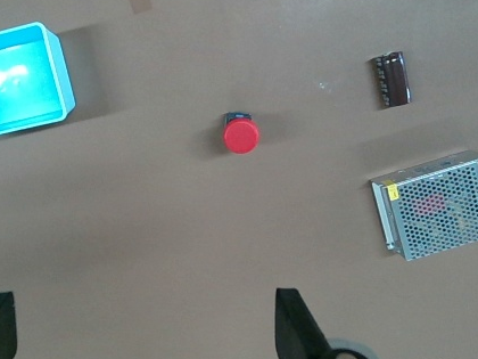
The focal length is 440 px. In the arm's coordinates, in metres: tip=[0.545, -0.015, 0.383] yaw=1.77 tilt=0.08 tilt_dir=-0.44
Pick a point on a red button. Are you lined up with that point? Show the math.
Red button: at (241, 135)
Where the gripper would land: (182, 135)
Gap right in the image: about 0.067 m
Gap up in the image: about 0.011 m
Image right, in the arm's axes = (cos(yaw), sin(yaw)) = (cos(1.77), sin(1.77)) = (-0.198, 0.980)
Image up, in the arm's axes = (-sin(yaw), cos(yaw)) = (-0.980, -0.198)
Move = gap right * image right + gap up * image up = 0.067 * (-0.198, 0.980) + 0.011 * (-0.980, -0.198) = (-0.024, 0.063) m
Target = tip + move = (0.545, -0.015) + (-0.024, 0.063) = (0.521, 0.048) m
Length of the move = sqrt((-0.024)^2 + 0.063^2) = 0.067 m
Lined up (within 0.02 m)? 0.067 >= 0.02, so no
